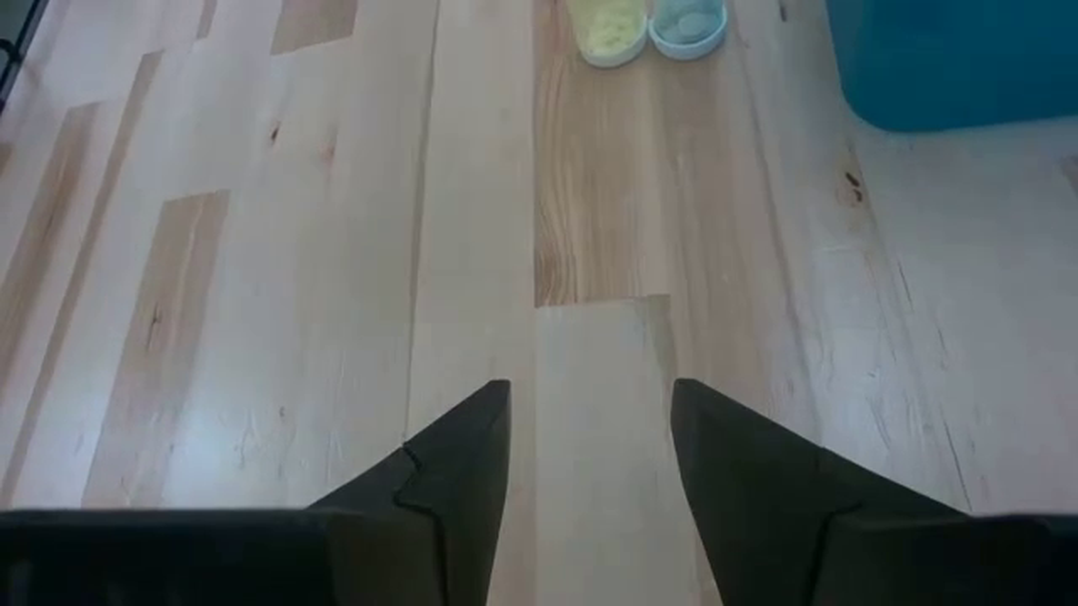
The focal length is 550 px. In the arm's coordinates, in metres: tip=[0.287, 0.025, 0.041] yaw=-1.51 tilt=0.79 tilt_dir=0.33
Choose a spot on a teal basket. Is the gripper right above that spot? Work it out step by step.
Teal basket: at (952, 64)
Going straight down, the gripper lands at: (628, 443)
Offset right in the image ≈ 0.092 m
Offset up in the image ≈ 0.087 m
Image right, in the arm's axes = (cos(yaw), sin(yaw)) = (cos(-1.51), sin(-1.51)) = (0.061, -0.998)
Image up, in the arm's axes = (-sin(yaw), cos(yaw)) = (0.998, 0.061)
Move = offset right × image right + offset up × image up = 0.092 × (0.061, -0.998) + 0.087 × (0.998, 0.061) = (0.092, -0.087) m
New position = tip + move = (0.287, 0.025) + (0.092, -0.087) = (0.379, -0.062) m
Length of the move = √(0.092² + (-0.087)²) = 0.127 m
Lined up (within 0.02 m)? 0.127 ≥ 0.02, so no
